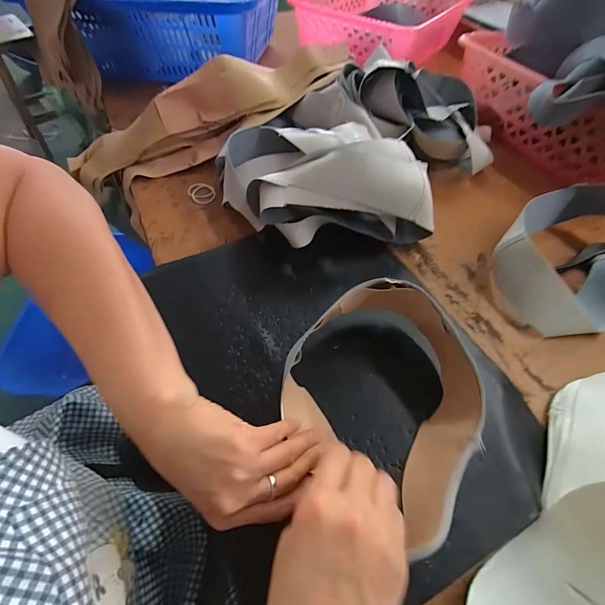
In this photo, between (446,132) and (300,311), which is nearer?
(300,311)

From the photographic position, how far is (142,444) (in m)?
0.239

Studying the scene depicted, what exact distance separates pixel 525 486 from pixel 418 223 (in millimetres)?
290

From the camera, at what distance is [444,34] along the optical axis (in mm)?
780

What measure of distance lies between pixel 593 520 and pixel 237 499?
27.8 cm

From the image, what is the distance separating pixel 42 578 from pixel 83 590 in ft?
0.075

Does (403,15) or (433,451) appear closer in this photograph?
(433,451)

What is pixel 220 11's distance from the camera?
546mm

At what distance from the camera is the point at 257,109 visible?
551mm

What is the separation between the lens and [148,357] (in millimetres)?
251

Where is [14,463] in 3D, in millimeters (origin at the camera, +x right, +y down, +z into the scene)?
(-164, 92, 184)

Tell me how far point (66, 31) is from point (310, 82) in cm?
45.9

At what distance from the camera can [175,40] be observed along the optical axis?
635 millimetres

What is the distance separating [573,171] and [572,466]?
0.469 metres

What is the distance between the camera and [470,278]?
1.436 ft

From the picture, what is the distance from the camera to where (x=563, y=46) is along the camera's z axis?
512 mm

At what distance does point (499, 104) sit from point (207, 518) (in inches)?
28.84

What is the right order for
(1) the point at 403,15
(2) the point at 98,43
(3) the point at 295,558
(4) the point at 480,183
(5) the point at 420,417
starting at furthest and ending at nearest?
(1) the point at 403,15
(2) the point at 98,43
(4) the point at 480,183
(5) the point at 420,417
(3) the point at 295,558

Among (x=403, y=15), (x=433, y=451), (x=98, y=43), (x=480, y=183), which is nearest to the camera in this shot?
(x=433, y=451)

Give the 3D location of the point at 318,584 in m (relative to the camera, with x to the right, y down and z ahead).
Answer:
(0.009, 0.150, 0.172)

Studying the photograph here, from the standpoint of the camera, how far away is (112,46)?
26.20 inches

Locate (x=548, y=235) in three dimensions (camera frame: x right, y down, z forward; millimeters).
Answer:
(367, -100, 482)

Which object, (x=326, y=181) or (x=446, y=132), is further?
(x=446, y=132)
